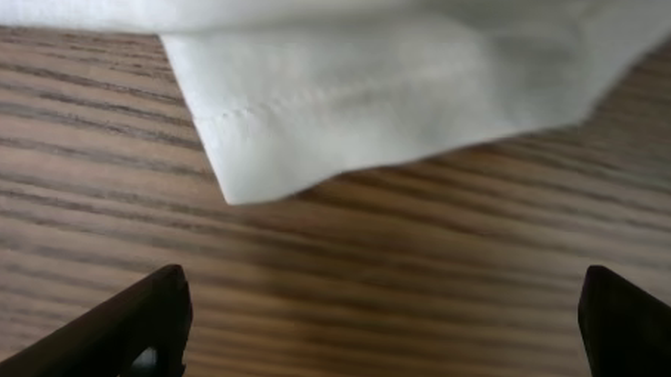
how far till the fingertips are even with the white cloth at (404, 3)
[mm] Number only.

33

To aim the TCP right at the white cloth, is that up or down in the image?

up

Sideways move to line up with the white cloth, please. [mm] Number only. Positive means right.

+4

